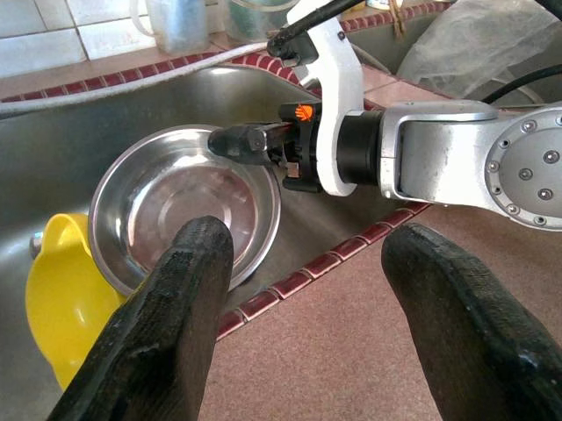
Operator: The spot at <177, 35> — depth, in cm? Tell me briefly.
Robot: In this image, the depth of the spot at <177, 35> is roughly 41.1 cm.
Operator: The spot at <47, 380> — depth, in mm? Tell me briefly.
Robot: Measured from the camera, the spot at <47, 380> is 288 mm away.
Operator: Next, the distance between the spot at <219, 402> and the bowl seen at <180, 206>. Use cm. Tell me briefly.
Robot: Going straight from the spot at <219, 402> to the bowl seen at <180, 206> covers 19.1 cm.
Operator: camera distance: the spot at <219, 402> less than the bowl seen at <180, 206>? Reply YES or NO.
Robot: YES.
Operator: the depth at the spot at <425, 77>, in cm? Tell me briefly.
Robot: The z-distance from the camera to the spot at <425, 77> is 56.3 cm.
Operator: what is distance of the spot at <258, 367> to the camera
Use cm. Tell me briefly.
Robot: In this image, the depth of the spot at <258, 367> is roughly 14.4 cm.
